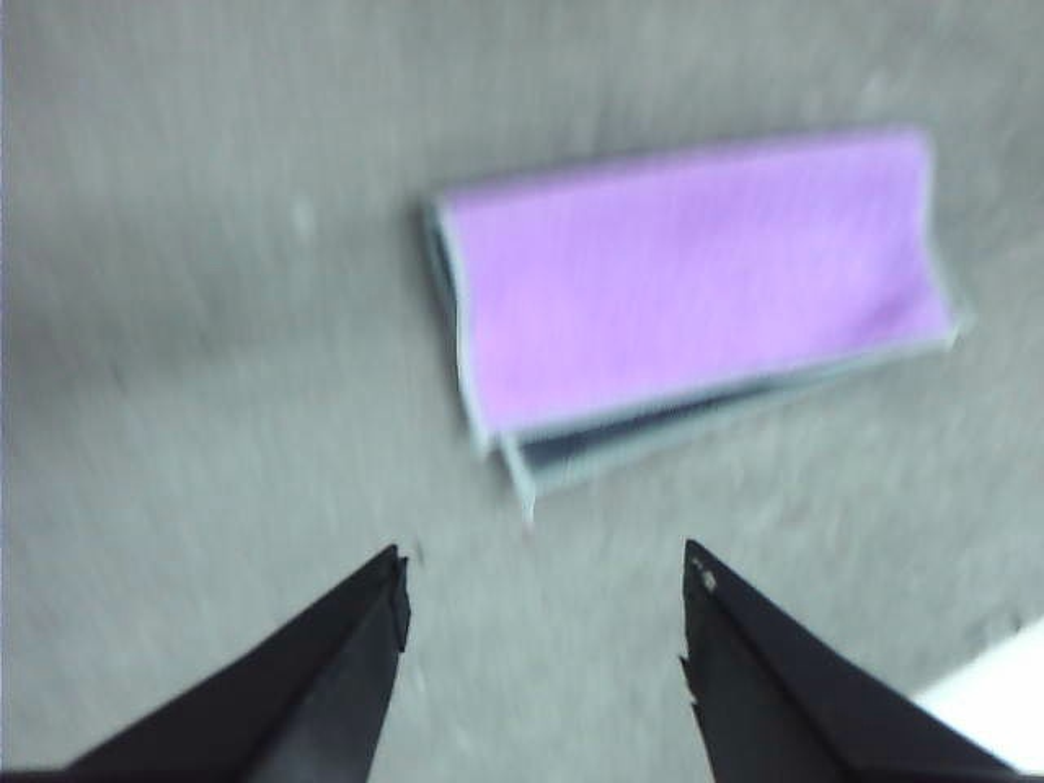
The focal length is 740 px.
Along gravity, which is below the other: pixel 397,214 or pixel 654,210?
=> pixel 397,214
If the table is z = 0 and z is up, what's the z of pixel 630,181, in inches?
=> 1 inch
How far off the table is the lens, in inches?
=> 12 inches
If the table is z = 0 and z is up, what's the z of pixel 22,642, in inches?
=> 0 inches
